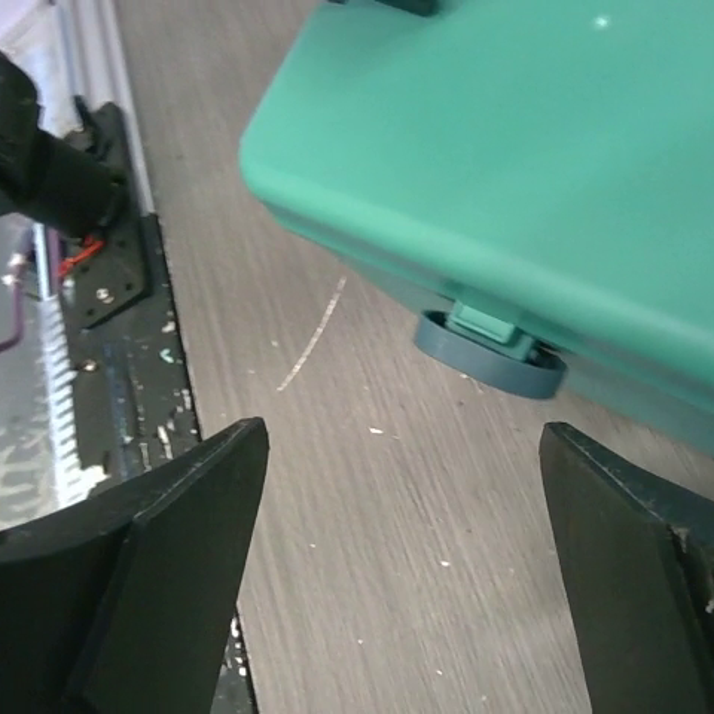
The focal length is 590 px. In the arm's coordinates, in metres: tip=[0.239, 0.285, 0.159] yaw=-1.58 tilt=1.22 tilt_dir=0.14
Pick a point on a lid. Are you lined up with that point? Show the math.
Lid: at (661, 174)
Going straight down, the gripper lands at: (522, 489)
Offset right in the image ≈ 0.069 m
Offset up in the image ≈ 0.053 m
Image right, in the arm's axes = (cos(yaw), sin(yaw)) = (cos(-1.58), sin(-1.58)) = (-0.009, -1.000)
Image up, in the arm's axes = (-sin(yaw), cos(yaw)) = (1.000, -0.009)
Move = offset right × image right + offset up × image up = 0.069 × (-0.009, -1.000) + 0.053 × (1.000, -0.009) = (0.052, -0.069) m
New position = tip + move = (0.239, 0.285) + (0.052, -0.069) = (0.291, 0.216) m
Length of the move = √(0.052² + (-0.069)²) = 0.086 m
Lined up (within 0.02 m)? 0.086 ≥ 0.02, so no
